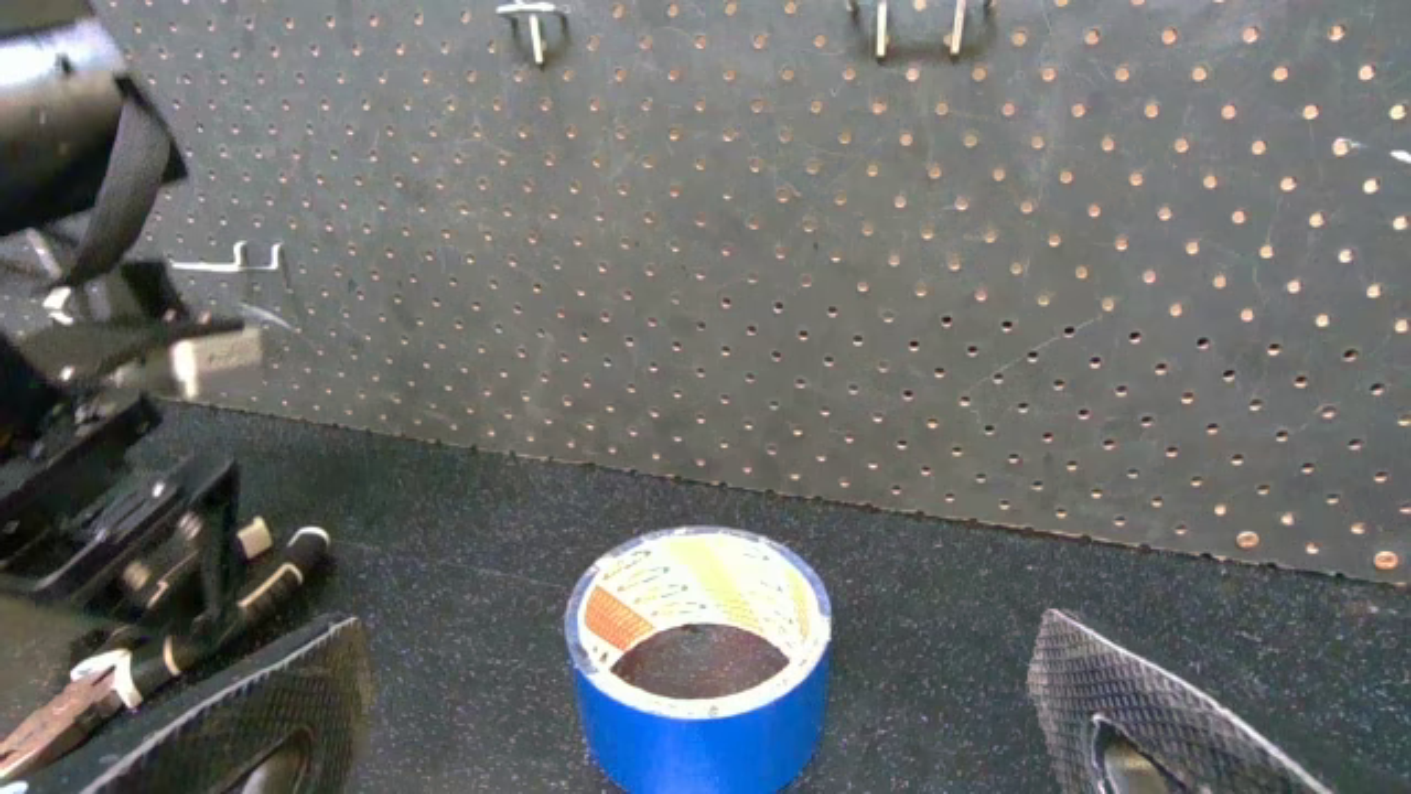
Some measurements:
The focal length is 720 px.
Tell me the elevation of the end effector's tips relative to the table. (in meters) 0.164
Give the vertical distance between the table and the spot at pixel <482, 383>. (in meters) 0.043
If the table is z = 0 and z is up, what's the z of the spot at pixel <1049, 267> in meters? 0.133
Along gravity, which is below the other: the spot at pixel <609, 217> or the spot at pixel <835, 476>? spot at pixel <835, 476>
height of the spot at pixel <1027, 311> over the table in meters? 0.113
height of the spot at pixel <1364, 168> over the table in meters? 0.177
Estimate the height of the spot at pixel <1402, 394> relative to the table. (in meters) 0.091
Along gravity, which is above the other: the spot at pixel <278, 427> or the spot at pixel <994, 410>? spot at pixel <994, 410>
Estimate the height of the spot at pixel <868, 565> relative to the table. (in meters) 0.000
